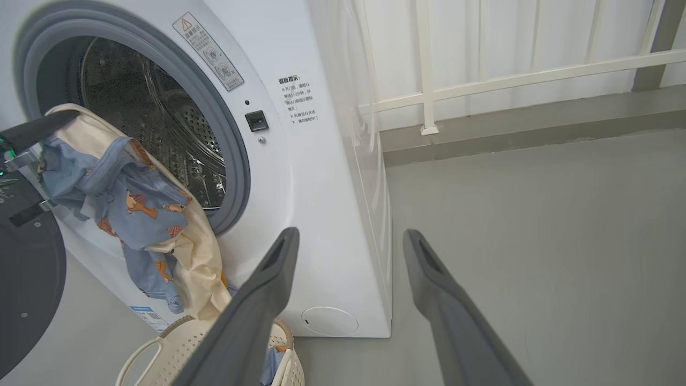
1. Can you tell how far point x=159, y=22 is from the camera (inches)?
9.7 inches
2. What's the length of the vector from the basket located at x=177, y=343 to point x=293, y=97 (inches)?
20.3 inches
3. What is the depth value of point x=541, y=332 (inches)?
16.9 inches
4. Distance, the white railing located at x=429, y=69 to point x=541, y=332 (inches)?
29.4 inches
5. Compare the depth of the white railing located at x=429, y=69 and the basket located at x=177, y=343; which is closer to the camera?
The basket
6. What's the distance from my viewpoint to point x=57, y=190 (inches)?
10.5 inches
7. How far does the camera sit from point x=293, y=97 (inches)?
9.9 inches
8. What distance separates point x=621, y=104 from the camera (inches)?
32.5 inches
